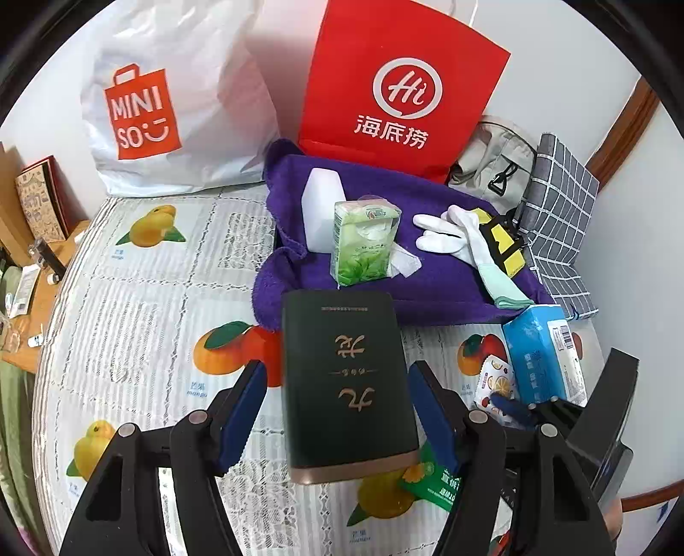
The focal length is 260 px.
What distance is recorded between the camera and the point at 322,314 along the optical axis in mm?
164

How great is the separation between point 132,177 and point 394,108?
1.063 ft

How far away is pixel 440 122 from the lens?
0.265 metres

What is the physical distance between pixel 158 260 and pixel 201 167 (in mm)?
108

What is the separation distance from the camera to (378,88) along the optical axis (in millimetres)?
229

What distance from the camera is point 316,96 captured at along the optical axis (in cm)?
24.0

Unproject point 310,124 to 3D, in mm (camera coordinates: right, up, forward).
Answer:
(-33, 214, 274)

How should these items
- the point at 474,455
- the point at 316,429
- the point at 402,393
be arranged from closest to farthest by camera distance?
the point at 474,455 < the point at 316,429 < the point at 402,393

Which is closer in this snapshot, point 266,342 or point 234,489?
point 234,489

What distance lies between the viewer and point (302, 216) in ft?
0.915

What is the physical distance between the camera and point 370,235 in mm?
216

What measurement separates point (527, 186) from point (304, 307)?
41.6cm

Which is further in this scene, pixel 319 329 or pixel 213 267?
pixel 213 267

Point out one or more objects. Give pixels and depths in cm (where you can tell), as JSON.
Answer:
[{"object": "green tissue pack", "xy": [364, 240], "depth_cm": 21.7}, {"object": "dark green box", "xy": [346, 381], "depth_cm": 14.6}, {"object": "yellow-and-black pouch", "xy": [505, 244], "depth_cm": 31.1}, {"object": "white sponge block", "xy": [321, 218], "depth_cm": 22.5}, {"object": "crumpled white tissue", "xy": [404, 263], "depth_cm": 27.5}, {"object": "white Miniso bag", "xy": [171, 94]}]

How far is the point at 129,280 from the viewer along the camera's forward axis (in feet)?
0.653

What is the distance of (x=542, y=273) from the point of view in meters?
0.345

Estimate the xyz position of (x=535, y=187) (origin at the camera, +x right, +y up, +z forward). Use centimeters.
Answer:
(30.1, 16.8, 29.0)

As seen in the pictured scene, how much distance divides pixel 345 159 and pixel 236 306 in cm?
23.8
